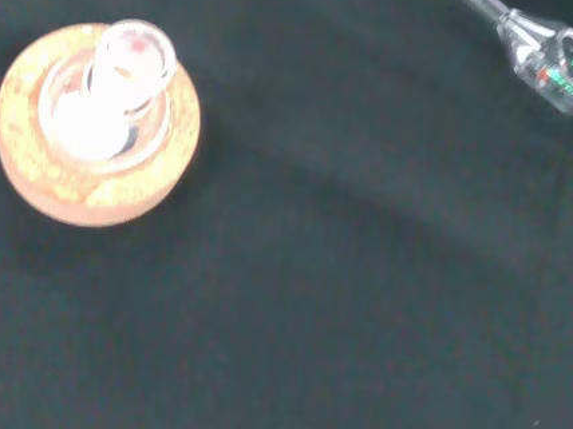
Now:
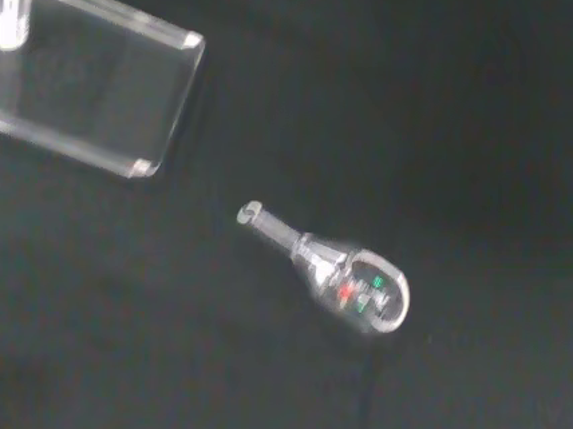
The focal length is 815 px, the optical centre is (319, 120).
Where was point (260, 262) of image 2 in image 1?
[466, 29]
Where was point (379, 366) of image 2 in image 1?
out of view
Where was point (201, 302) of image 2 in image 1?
[410, 56]
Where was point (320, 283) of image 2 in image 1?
[523, 58]
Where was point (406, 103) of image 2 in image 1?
out of view
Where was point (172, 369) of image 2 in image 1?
[383, 110]
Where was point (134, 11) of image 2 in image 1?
out of view
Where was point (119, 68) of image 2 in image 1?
out of view
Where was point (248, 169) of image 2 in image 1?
out of view
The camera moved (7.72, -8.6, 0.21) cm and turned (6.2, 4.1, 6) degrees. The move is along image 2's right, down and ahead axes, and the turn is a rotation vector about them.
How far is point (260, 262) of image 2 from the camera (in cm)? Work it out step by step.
Match in image 1: (466, 29)
Lens distortion: small
Corrected for the turn = (466, 29) rotated by (-6.2, -4.1, -6) degrees = (400, 106)
Shift in y = 106 - 262 = -156 px
Pixels from centre = 106 - 120 = -14 px
Depth = (focal length · move down - pixels from centre · move ahead) / shift = (815 · (-8.6) - (-14) · 0.21) / (-156) = (-7009 - (-2.94)) / (-156) = -7006.06 / (-156) = 44.9 cm
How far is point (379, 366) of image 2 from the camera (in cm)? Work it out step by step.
Match in image 1: out of view, so can't triangulate
Estimated depth ≈ 44.6 cm
